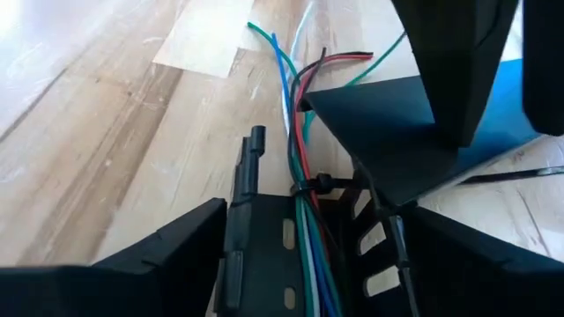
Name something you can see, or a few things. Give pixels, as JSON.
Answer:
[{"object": "cables", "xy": [295, 132]}, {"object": "thin black tie", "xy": [310, 184]}]

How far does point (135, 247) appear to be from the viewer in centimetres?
6.6

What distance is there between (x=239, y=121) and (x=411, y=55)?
15.5 centimetres

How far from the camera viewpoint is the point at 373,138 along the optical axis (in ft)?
0.300

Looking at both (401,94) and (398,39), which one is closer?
(401,94)

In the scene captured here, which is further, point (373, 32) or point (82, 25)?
point (373, 32)

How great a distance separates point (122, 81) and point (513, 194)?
22.6 centimetres

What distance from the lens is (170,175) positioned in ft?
0.412

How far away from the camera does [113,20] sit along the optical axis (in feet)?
0.586

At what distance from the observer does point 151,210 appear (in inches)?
4.54

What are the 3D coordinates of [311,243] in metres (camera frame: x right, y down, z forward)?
(0.009, 0.029, 0.100)

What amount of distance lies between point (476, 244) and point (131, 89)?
16.1cm

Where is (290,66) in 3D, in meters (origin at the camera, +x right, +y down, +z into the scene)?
(0.004, -0.061, 0.185)

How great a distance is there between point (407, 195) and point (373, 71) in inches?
5.75

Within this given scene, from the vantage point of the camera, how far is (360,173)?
8.6 centimetres

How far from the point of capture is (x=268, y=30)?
0.676 feet

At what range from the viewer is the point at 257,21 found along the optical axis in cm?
20.9

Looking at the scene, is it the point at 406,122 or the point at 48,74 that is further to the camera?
the point at 48,74
